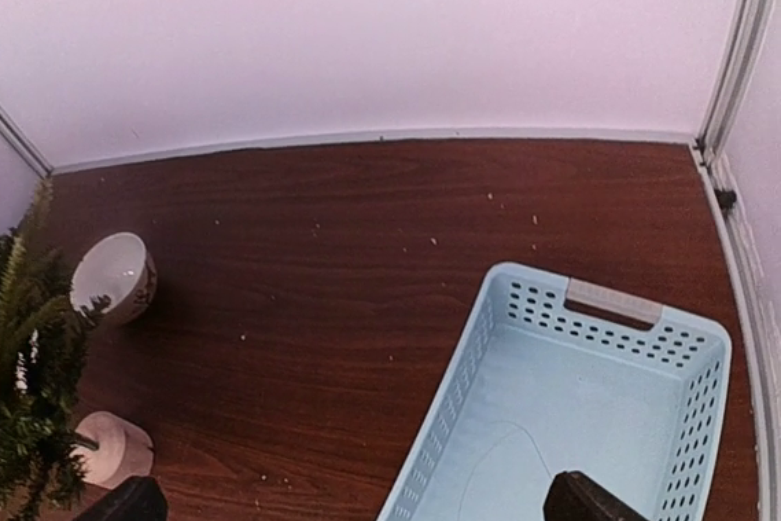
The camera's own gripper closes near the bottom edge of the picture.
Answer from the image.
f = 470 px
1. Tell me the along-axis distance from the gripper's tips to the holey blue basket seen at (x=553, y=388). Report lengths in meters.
0.231 meters
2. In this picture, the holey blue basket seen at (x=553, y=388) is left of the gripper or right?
Right
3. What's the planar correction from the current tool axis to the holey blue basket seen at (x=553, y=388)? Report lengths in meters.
Right 0.176 meters; down 0.162 meters
